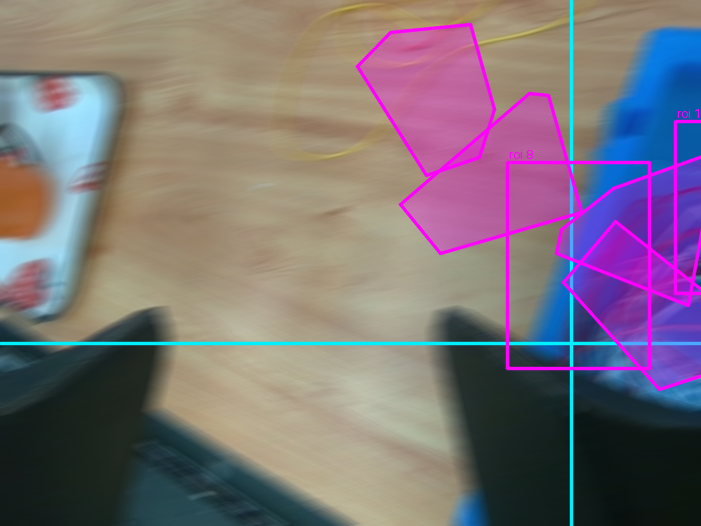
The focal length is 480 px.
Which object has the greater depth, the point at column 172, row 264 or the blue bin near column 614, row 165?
point at column 172, row 264
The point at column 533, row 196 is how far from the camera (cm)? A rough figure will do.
31
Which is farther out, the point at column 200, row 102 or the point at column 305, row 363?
point at column 200, row 102
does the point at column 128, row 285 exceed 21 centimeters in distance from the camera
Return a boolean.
true
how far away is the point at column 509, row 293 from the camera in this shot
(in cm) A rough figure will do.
30
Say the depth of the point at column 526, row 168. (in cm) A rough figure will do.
31
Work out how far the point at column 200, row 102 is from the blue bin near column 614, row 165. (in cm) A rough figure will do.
36
